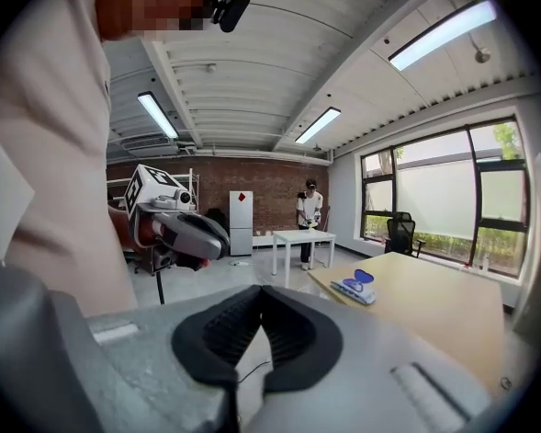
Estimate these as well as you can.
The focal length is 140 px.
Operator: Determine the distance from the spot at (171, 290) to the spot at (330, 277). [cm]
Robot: Around 214.6cm.
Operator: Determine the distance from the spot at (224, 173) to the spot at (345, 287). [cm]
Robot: Around 376.1cm.
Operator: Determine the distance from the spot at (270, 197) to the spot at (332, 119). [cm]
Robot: Around 258.2cm.
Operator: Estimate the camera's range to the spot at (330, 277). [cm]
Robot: Around 78.9cm.
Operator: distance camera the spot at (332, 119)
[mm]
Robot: Around 1867mm.
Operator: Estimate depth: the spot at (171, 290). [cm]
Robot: Around 162.1cm.
